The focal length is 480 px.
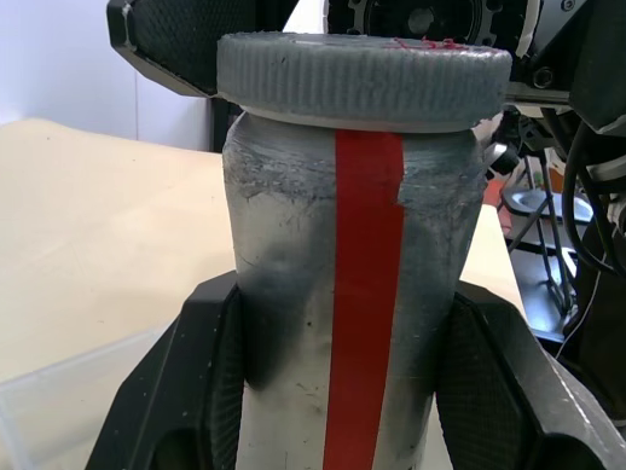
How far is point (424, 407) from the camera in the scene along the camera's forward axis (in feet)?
0.285

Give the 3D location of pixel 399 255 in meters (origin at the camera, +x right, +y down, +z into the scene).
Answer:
(0.012, 0.003, 0.069)

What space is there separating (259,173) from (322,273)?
17 millimetres

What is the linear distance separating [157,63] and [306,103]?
29 millimetres

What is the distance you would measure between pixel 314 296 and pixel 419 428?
0.038 metres

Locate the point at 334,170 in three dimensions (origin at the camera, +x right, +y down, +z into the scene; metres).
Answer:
(0.003, -0.009, 0.065)

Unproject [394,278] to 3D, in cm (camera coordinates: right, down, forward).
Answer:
(1.2, 0.6, 7.0)

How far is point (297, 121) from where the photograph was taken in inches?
2.61

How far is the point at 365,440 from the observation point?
81mm

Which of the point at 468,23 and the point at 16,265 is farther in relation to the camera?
the point at 16,265

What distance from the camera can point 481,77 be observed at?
0.065 metres

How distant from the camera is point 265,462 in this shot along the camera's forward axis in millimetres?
88

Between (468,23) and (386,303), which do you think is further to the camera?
(468,23)

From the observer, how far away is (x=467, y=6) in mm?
125

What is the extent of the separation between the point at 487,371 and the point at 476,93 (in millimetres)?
39

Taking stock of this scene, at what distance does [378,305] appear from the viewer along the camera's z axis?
0.233ft

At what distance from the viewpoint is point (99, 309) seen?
31.8 cm

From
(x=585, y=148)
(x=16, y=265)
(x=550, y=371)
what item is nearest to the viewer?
(x=550, y=371)

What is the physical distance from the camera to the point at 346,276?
69mm

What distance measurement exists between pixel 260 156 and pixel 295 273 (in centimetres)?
1.8

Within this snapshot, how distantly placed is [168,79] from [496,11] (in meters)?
0.088

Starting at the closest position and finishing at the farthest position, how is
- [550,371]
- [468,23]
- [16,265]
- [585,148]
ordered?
1. [550,371]
2. [468,23]
3. [585,148]
4. [16,265]

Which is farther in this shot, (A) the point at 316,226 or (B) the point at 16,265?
(B) the point at 16,265
